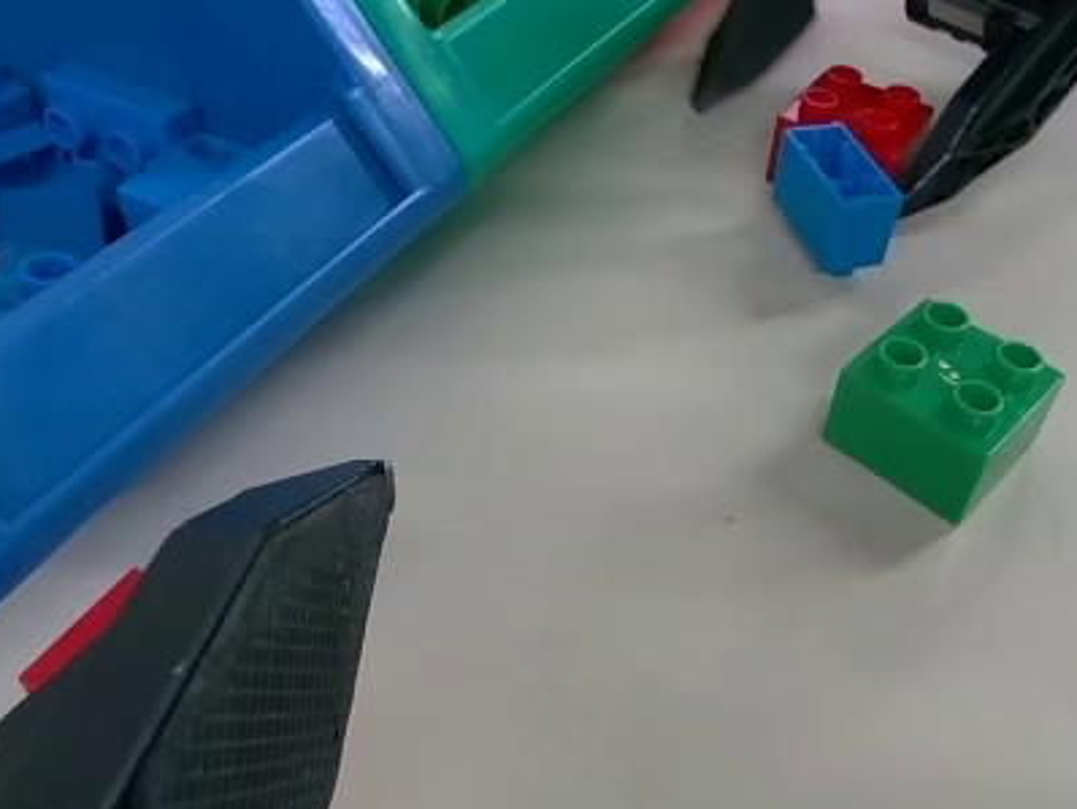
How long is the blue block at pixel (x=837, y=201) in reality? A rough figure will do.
Around 0.04m, longest side.
